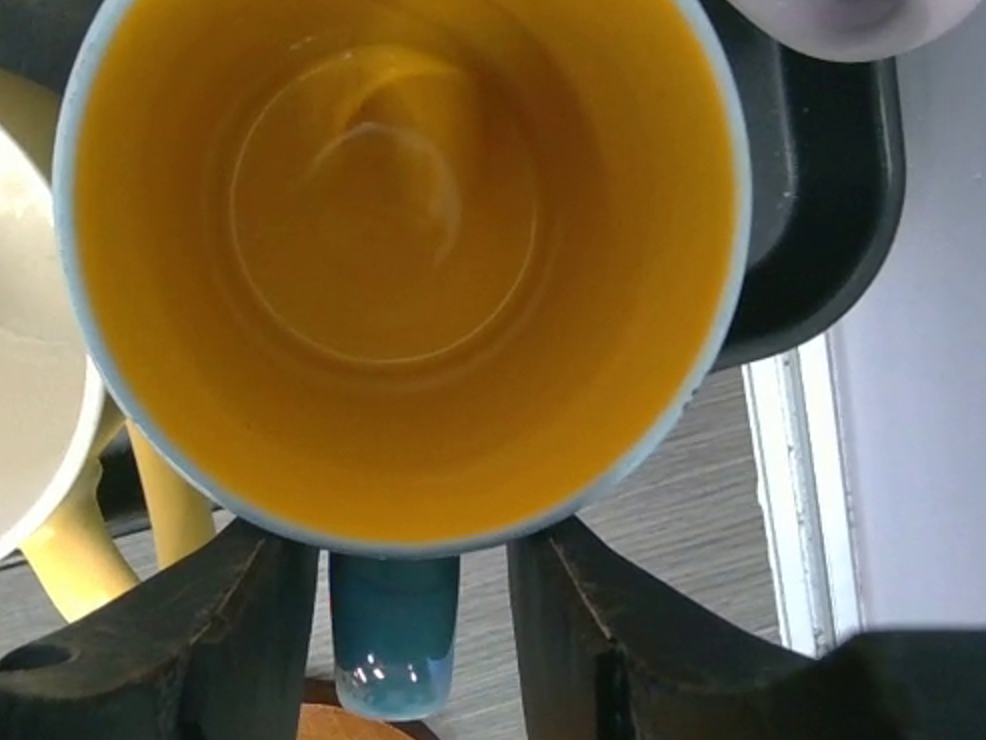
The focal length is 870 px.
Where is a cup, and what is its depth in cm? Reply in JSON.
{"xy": [405, 173], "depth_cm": 13.7}
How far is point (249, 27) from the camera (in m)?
0.11
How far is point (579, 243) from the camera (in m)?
0.13
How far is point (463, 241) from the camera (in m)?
0.14
